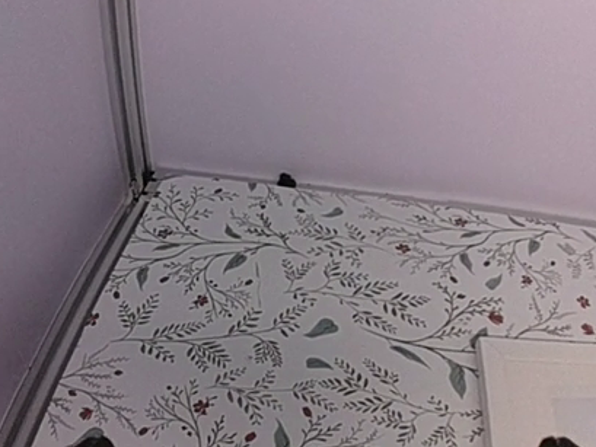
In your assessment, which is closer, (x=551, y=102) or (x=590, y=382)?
(x=590, y=382)

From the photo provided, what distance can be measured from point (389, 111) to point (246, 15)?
19.5 centimetres

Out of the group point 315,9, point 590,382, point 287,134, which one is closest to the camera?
point 590,382

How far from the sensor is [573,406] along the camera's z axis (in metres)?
0.376

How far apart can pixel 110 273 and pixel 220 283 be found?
0.391 ft

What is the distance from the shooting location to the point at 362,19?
1.617ft

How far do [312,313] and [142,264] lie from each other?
7.17 inches

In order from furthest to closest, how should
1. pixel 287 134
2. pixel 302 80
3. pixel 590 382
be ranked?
pixel 287 134, pixel 302 80, pixel 590 382

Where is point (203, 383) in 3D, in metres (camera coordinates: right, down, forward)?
(-0.079, 0.132, 0.393)

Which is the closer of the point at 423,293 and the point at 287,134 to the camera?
the point at 423,293

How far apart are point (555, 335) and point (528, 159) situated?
0.228m

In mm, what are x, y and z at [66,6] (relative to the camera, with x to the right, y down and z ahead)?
(-230, -212, 422)

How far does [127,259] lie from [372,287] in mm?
252

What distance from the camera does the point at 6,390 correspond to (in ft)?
1.278

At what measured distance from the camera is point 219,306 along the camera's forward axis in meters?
0.457

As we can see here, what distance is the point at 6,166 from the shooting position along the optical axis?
0.376 m

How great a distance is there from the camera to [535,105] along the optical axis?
0.519 m

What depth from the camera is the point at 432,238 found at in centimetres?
54.8

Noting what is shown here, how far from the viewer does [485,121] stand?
543 millimetres

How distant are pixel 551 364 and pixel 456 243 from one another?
180 millimetres

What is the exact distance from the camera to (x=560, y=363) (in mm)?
413

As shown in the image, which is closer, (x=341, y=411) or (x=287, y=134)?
(x=341, y=411)

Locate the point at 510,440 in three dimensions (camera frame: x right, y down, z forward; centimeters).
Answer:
(17.2, 17.8, 35.3)
